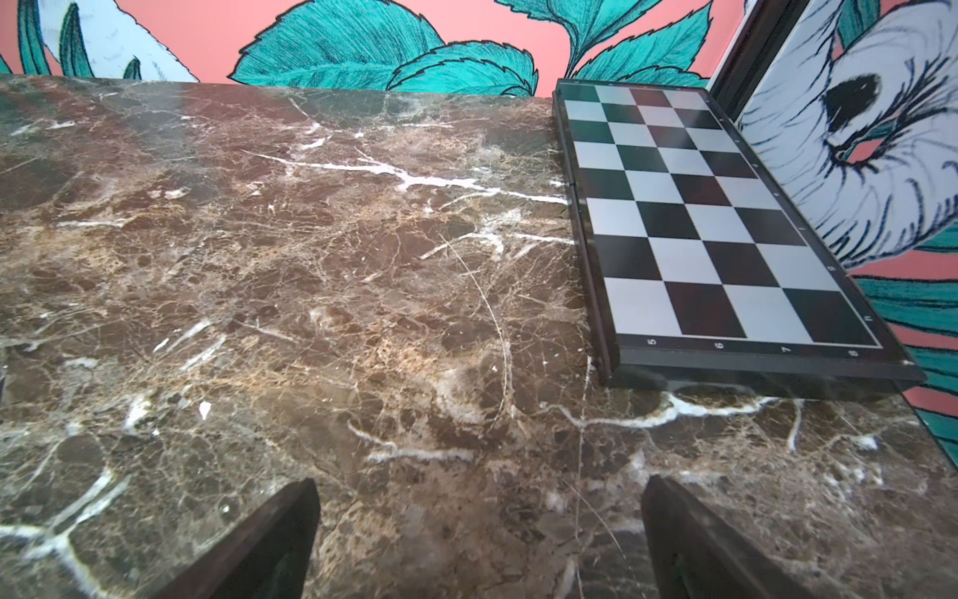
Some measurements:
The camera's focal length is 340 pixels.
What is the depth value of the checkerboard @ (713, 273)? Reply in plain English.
18.1cm, roughly.
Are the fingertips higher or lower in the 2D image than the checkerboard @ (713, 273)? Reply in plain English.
In the 2D image, the fingertips appear lower than the checkerboard @ (713, 273).
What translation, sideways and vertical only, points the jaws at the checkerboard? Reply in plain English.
Adjust 12.8cm to the right and 2.3cm up.
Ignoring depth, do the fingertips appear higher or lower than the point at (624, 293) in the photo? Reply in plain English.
The fingertips are lower in the photo.
